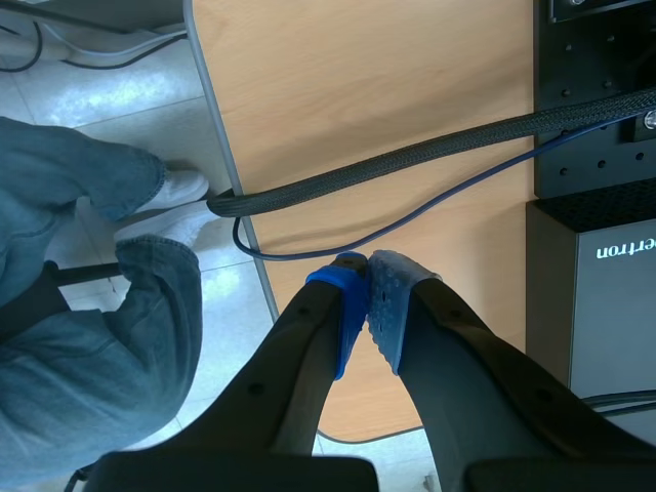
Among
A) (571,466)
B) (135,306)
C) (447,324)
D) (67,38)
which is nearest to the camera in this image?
(571,466)

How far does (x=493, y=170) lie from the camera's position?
0.320 metres

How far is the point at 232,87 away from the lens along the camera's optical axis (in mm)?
293

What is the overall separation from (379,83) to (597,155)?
18.2 centimetres

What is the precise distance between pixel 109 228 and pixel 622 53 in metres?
1.116

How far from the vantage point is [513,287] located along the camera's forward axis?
0.367 metres

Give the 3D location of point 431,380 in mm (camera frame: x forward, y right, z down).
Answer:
(96, 24, 30)

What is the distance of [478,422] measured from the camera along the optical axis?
0.248 feet

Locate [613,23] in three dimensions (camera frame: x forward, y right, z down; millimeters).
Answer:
(279, 198, -162)

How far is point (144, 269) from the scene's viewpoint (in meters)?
0.910

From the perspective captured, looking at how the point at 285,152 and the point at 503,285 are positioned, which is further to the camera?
the point at 503,285

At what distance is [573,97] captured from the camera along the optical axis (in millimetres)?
298

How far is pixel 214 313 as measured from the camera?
3.877 ft

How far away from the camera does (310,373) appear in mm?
82

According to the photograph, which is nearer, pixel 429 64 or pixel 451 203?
pixel 429 64

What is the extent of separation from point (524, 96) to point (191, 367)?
0.741 meters

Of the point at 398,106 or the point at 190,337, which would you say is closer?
the point at 398,106

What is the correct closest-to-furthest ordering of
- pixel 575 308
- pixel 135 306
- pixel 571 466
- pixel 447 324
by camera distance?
1. pixel 571 466
2. pixel 447 324
3. pixel 575 308
4. pixel 135 306

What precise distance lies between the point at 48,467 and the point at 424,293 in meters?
0.798

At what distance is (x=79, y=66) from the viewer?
91.0 cm

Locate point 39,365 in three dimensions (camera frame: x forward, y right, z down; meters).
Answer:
(0.637, -0.465, 0.178)

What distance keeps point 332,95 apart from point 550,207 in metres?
0.189
